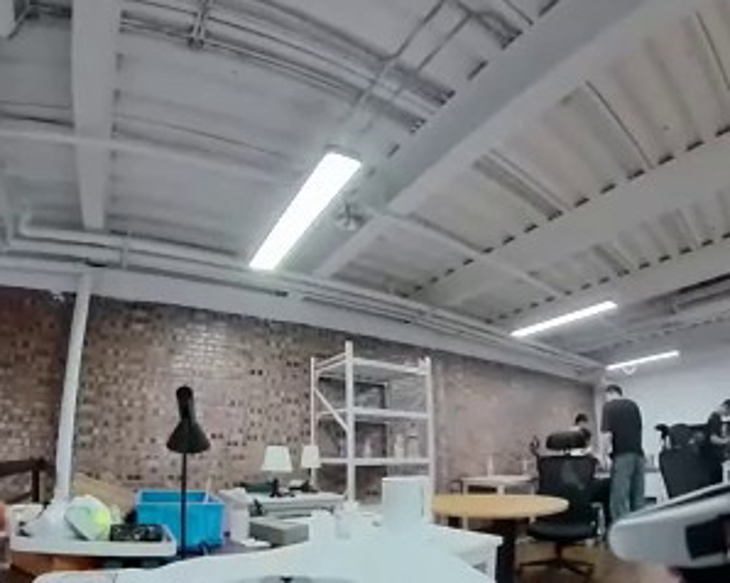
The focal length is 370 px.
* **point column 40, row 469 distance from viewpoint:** 1738 mm
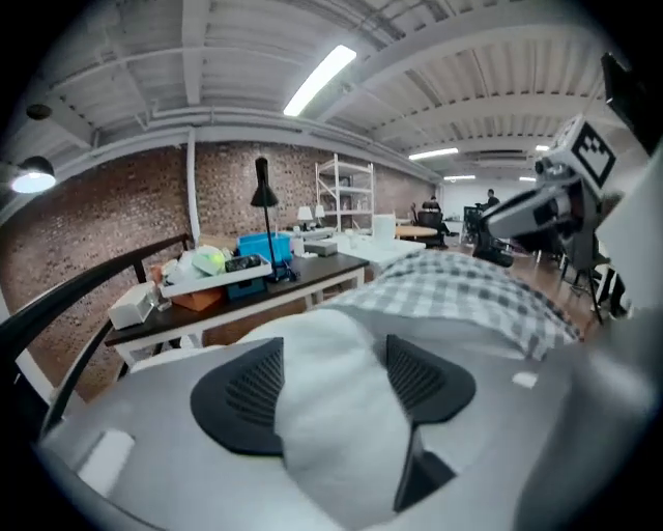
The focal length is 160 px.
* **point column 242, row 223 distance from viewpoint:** 2278 mm
